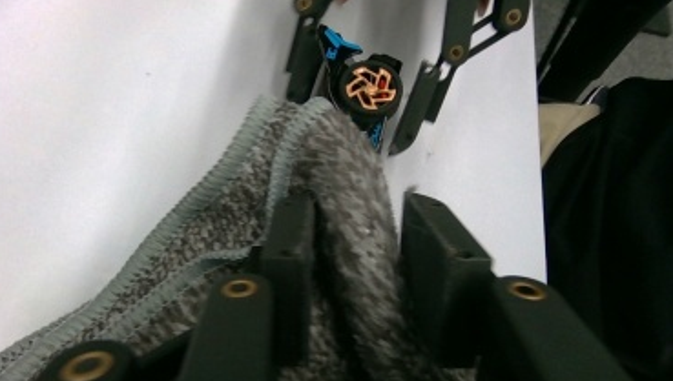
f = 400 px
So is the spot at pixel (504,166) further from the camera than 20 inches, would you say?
No.
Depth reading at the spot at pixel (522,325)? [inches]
2.4 inches.
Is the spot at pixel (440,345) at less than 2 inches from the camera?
No.
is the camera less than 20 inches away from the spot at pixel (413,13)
Yes.
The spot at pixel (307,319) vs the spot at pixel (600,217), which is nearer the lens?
The spot at pixel (307,319).
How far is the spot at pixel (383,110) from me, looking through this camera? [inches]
5.6 inches.
